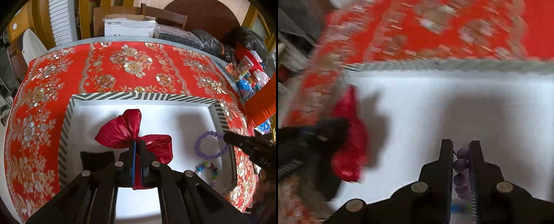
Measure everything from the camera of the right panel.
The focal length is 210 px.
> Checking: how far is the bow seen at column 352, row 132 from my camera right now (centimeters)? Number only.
20.9
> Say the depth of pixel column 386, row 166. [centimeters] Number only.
24.5
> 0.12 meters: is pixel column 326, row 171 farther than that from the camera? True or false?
true
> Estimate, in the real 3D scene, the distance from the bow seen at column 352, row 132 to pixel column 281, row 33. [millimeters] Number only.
2453
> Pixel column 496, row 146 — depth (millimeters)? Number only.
188
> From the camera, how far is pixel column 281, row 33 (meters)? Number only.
1.933
